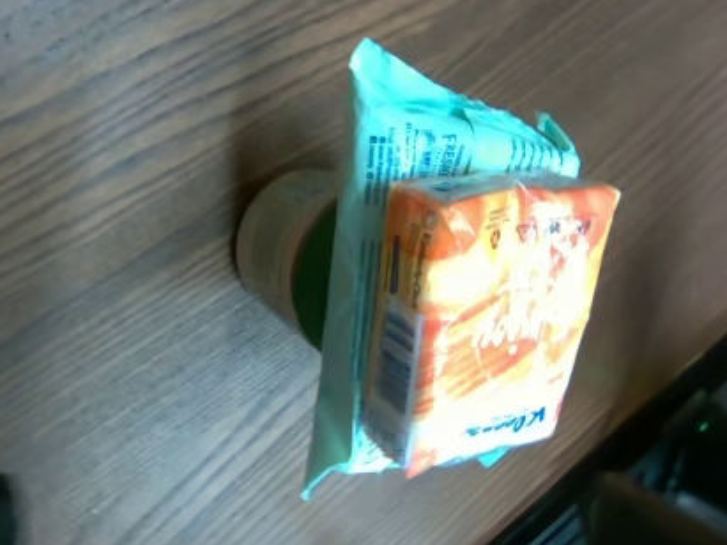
Prompt: Looking at the image, is the snack packet @ (494, 237) situated on the gripper's left or right?
Response: right

Prompt: Estimate the distance between the camera and the snack packet @ (494, 237). (Unit: mm)
Response: about 130 mm

Prompt: Gripper frame: the snack packet @ (494, 237)'s up/down offset from the tool axis? (Unit: mm)
Response: up: 28 mm

